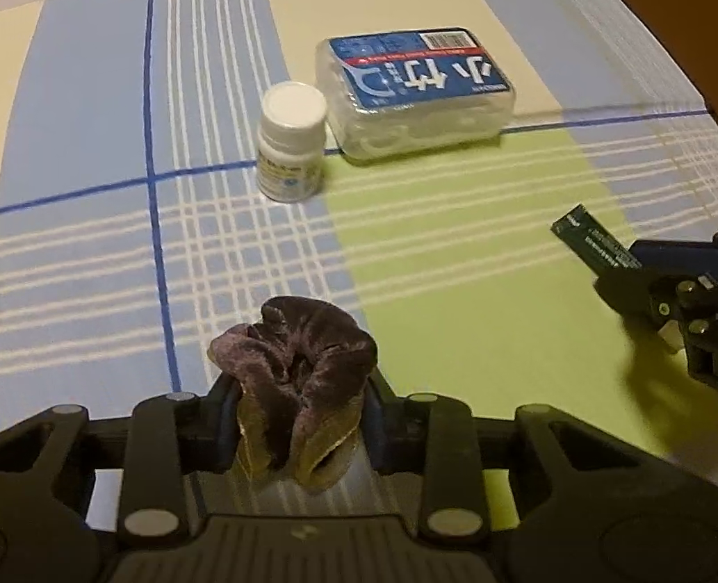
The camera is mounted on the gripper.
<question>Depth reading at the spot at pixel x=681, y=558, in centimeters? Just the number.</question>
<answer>5.1</answer>
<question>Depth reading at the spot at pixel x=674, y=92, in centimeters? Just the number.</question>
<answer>29.7</answer>
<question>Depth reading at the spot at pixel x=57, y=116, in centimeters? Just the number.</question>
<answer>21.3</answer>
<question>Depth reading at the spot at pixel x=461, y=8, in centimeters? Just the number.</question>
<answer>29.4</answer>
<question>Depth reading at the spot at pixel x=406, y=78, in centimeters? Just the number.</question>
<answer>21.1</answer>
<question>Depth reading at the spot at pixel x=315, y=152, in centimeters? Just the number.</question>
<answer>19.3</answer>
